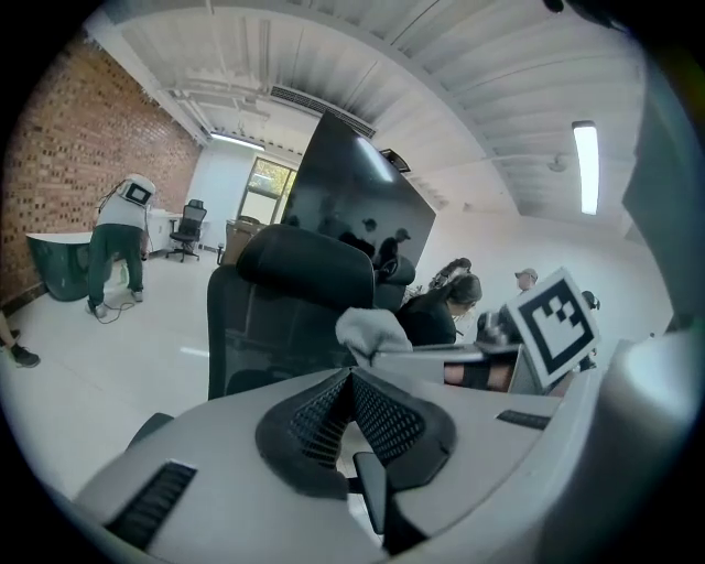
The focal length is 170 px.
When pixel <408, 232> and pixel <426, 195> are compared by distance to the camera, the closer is pixel <408, 232>.
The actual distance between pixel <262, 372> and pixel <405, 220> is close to 1.1 meters.
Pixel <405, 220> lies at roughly 1.0 meters from the camera.
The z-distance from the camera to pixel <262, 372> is 0.4 meters.
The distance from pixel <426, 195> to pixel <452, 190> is 0.6 meters.
